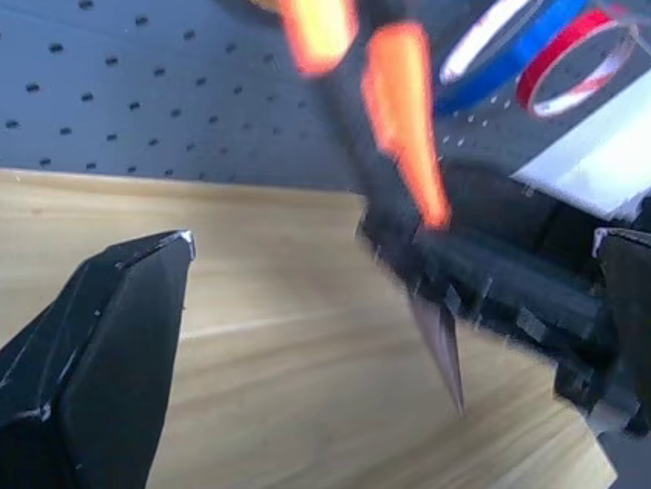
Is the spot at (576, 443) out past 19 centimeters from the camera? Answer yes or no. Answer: Yes.
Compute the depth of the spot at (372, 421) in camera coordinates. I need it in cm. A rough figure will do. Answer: 35
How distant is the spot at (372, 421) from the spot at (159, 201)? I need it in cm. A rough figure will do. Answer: 17
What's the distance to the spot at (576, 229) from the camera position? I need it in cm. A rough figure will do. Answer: 17
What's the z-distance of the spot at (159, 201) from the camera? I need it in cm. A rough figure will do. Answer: 33
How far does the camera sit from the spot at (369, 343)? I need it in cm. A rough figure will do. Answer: 38
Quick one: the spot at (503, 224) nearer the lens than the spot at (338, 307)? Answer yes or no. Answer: Yes.
